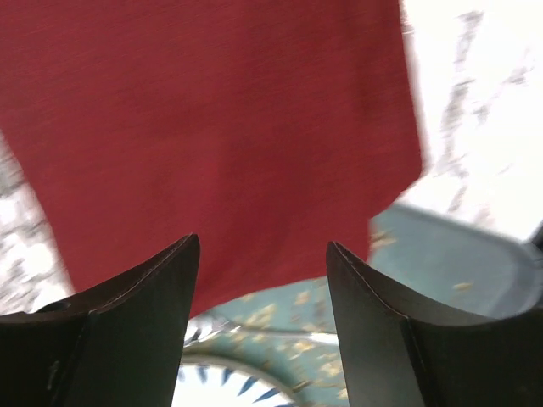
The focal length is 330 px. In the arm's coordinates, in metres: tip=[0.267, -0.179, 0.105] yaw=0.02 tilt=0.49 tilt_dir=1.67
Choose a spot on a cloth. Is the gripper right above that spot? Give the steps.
Cloth: at (248, 125)
Spot straight below the gripper: (269, 191)
Offset right in the image ≈ -0.014 m
Offset up in the image ≈ 0.042 m
Image right, in the arm's axes = (cos(yaw), sin(yaw)) = (cos(0.02), sin(0.02)) = (1.000, 0.020)
Image up, in the arm's axes = (-sin(yaw), cos(yaw)) = (-0.020, 1.000)
Move = offset right × image right + offset up × image up = -0.014 × (1.000, 0.020) + 0.042 × (-0.020, 1.000) = (-0.015, 0.042) m
Target = tip + move = (0.267, -0.179) + (-0.015, 0.042) = (0.252, -0.137) m
Length of the move = √((-0.015)² + 0.042²) = 0.045 m
Lined up (within 0.02 m)? 0.045 ≥ 0.02, so no
